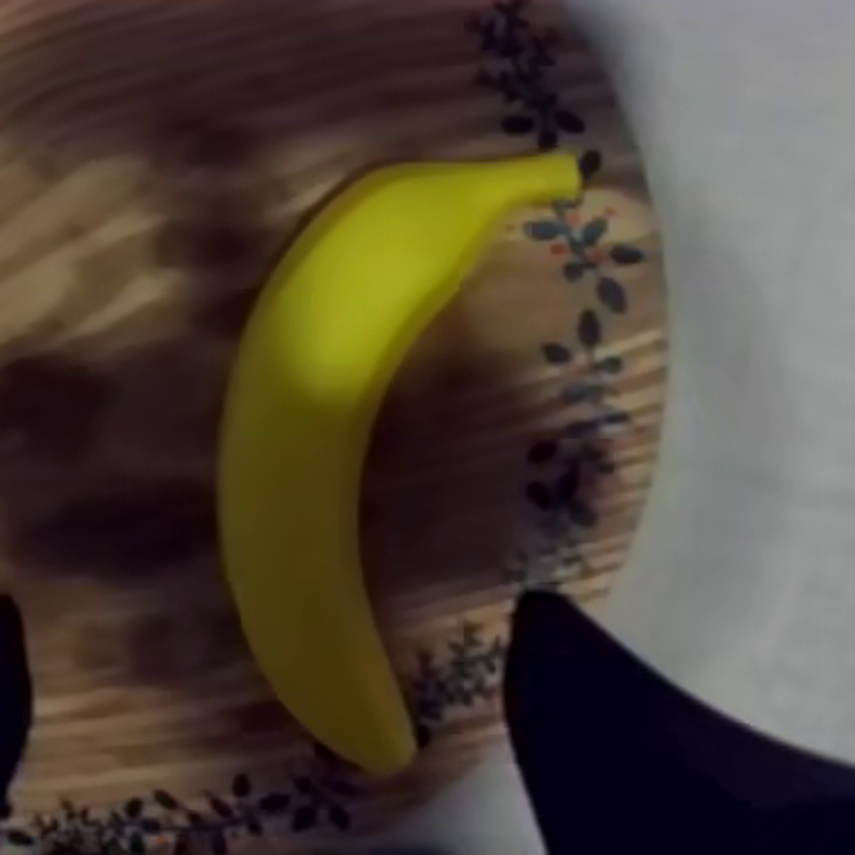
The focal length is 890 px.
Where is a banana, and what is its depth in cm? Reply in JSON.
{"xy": [380, 255], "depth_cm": 17.5}
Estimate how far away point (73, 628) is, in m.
0.224
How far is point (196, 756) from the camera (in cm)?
22.4
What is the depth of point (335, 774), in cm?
21.9
